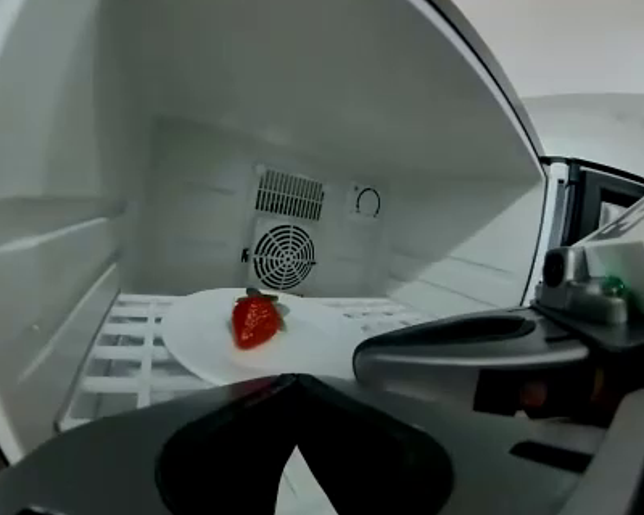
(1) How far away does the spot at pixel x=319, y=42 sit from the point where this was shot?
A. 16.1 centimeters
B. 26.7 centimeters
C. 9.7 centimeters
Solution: C
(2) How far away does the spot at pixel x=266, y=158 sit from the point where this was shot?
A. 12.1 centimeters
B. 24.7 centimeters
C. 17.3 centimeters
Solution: B
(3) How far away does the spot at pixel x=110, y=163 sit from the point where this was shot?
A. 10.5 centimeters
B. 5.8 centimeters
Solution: A
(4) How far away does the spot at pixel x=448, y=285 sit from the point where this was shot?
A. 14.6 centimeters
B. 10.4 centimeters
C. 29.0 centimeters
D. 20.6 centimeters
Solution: C
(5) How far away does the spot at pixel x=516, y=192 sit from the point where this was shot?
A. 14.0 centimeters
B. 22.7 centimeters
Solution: B
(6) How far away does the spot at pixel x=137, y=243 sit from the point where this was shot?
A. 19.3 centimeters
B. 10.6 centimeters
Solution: A
